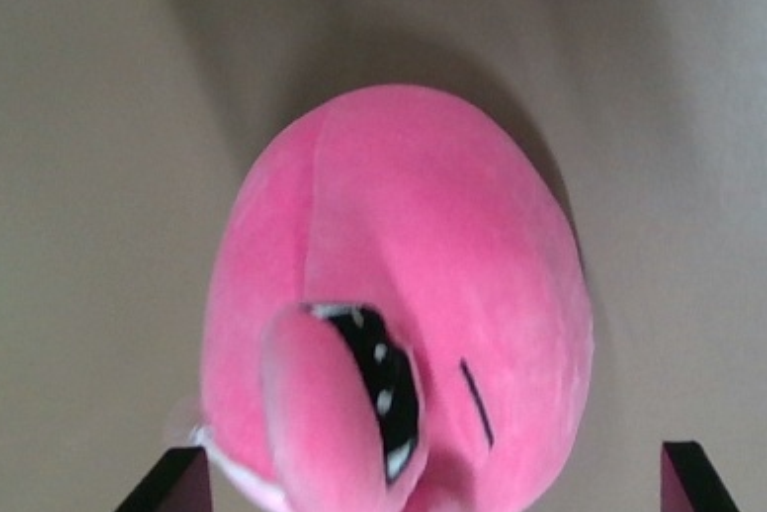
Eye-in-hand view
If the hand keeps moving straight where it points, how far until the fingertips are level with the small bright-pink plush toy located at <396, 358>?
The small bright-pink plush toy located at <396, 358> is 5.6 centimetres ahead.
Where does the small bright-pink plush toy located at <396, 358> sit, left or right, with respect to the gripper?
Confirmed: left.
